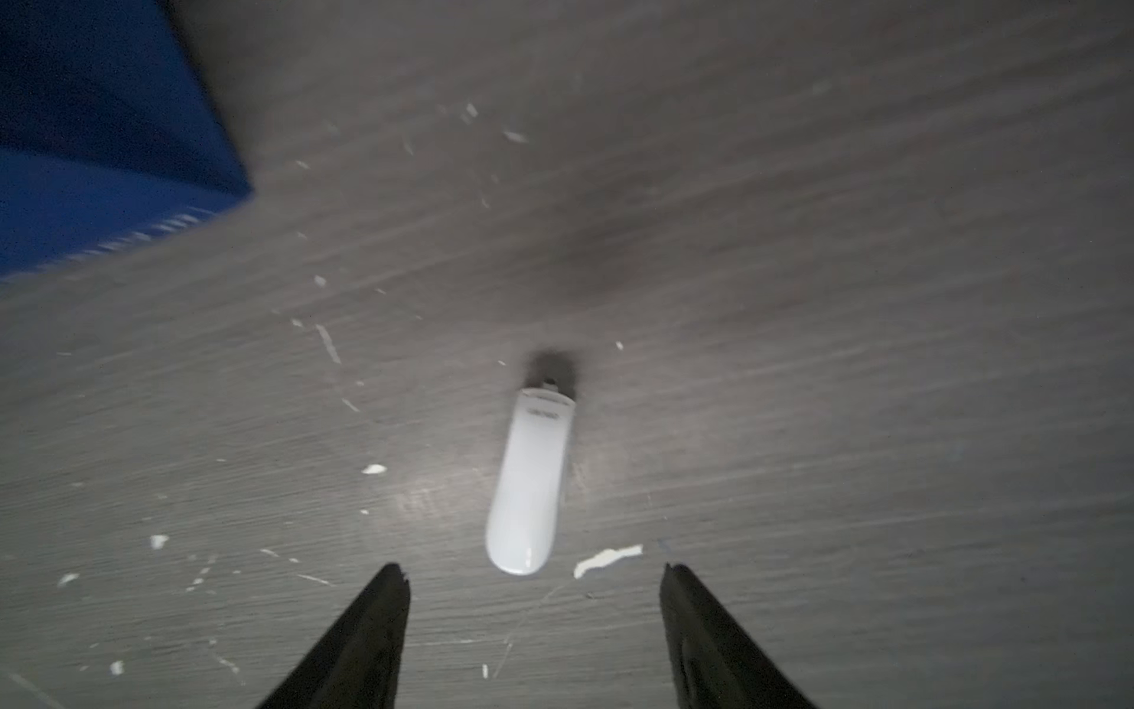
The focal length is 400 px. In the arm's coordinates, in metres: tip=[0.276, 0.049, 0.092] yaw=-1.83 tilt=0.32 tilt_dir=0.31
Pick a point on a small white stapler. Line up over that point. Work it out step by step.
Small white stapler: at (530, 483)
Spot straight below the gripper: (580, 450)
Offset right in the picture ≈ -0.015 m
Offset up in the picture ≈ 0.001 m
Picture right, in the arm's axes = (cos(yaw), sin(yaw)) = (cos(-1.83), sin(-1.83)) = (-0.256, -0.967)
Picture up, in the arm's axes = (-sin(yaw), cos(yaw)) = (0.967, -0.256)
Move = offset right × picture right + offset up × picture up = -0.015 × (-0.256, -0.967) + 0.001 × (0.967, -0.256) = (0.005, 0.014) m
Target = tip + move = (0.276, 0.049) + (0.005, 0.014) = (0.281, 0.063) m
Length of the move = √(0.005² + 0.014²) = 0.015 m
Lined up already (within 0.02 m)? 0.015 < 0.02, so yes
